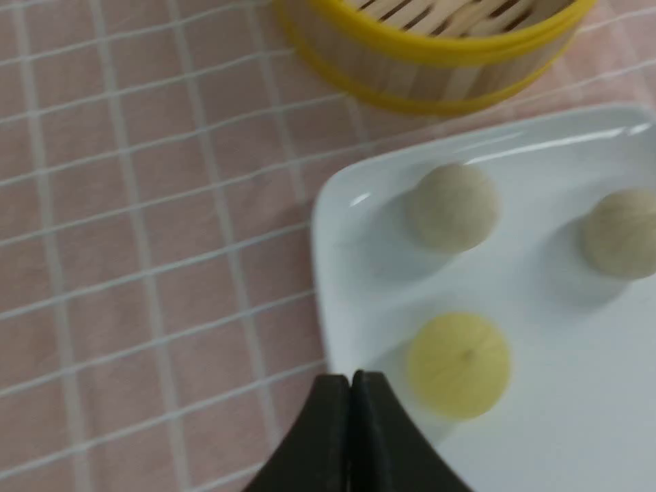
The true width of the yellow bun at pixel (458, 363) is 5.3 centimeters.
